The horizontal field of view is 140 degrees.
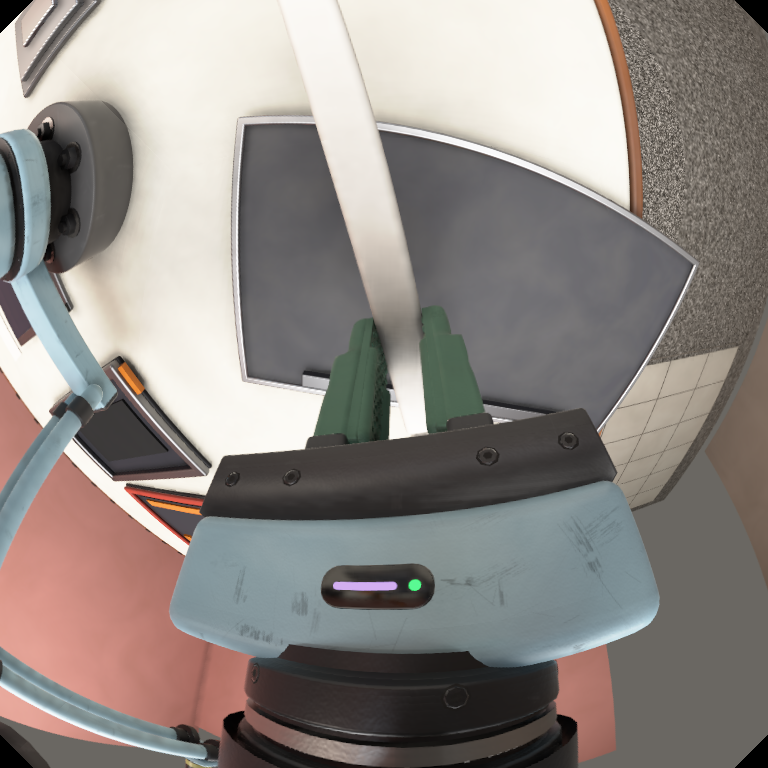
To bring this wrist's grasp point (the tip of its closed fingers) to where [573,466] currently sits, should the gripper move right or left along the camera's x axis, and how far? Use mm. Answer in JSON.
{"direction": "right", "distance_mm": 27}

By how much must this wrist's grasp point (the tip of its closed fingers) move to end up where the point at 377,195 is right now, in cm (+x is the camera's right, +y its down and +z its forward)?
(-1.2, -4.8, -4.8)

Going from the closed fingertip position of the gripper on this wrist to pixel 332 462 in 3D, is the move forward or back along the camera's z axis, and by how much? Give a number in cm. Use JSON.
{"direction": "back", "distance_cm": 8.3}

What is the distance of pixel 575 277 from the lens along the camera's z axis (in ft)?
0.640

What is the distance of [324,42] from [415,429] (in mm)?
195

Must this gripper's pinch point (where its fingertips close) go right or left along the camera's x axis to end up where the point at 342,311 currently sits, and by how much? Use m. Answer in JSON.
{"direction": "left", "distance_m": 0.040}

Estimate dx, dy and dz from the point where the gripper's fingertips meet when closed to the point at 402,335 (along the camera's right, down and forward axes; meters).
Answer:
(-0.001, 0.001, -0.009)

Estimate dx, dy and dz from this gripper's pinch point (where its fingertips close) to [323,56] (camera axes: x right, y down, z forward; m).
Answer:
(-0.031, -0.095, -0.085)

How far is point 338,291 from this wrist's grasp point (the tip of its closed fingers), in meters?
0.088

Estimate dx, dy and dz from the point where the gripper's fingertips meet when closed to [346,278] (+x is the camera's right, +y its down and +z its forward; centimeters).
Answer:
(-3.6, -5.1, 5.8)

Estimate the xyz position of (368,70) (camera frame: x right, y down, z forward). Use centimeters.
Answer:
(-1.0, -19.5, 12.5)

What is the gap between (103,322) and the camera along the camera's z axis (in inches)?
9.61

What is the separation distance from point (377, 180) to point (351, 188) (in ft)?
0.034

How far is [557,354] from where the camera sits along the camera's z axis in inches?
9.40

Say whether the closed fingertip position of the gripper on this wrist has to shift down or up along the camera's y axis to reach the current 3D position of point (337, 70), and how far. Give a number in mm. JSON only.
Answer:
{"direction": "up", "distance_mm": 89}

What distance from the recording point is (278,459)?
0.073 metres

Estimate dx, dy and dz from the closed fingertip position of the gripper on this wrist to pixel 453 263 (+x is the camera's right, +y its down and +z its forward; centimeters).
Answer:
(3.8, -5.9, 4.7)

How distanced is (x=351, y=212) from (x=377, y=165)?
0.070ft

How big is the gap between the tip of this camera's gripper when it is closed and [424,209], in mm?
93

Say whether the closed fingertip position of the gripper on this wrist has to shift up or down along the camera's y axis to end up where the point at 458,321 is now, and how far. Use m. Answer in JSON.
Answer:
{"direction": "up", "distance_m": 0.024}
